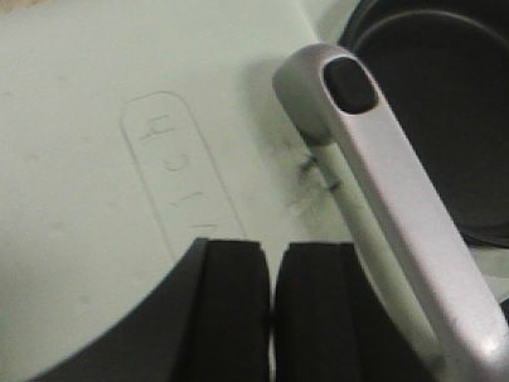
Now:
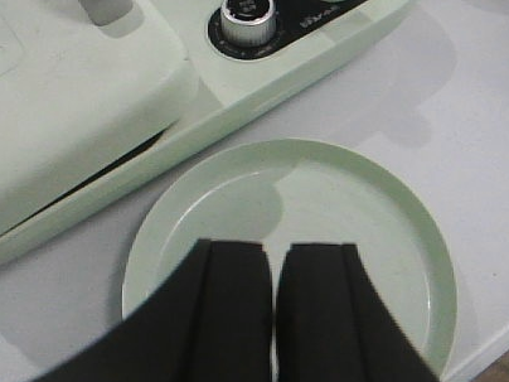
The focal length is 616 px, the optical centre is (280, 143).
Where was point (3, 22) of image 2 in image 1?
hidden
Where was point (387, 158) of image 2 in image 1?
out of view
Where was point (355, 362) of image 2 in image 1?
on the gripper
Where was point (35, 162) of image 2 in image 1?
out of view
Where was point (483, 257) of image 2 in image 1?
out of view
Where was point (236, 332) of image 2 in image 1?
on the gripper
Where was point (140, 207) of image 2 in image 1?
out of view
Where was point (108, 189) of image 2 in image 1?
out of view
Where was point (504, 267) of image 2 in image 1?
out of view
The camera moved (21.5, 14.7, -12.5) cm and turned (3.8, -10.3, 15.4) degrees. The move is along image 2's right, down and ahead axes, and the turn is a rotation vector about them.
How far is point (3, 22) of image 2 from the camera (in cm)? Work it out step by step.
Same point in image 1: hidden, so can't triangulate
Depth ≈ 32.7 cm
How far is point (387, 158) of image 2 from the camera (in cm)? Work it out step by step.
Same point in image 1: out of view, so can't triangulate
Depth ≈ 41.0 cm
